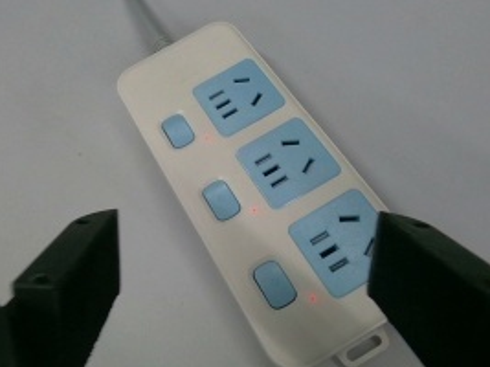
If someone wrote a minus sign in front of their answer for the length of the socket located at column 239, row 98 minus the length of the power strip located at column 279, row 202, did they err? Answer: no
Which of the power strip located at column 279, row 202 or the socket located at column 239, row 98 would be the wrong answer to 'which is smaller in real life?' Answer: the power strip
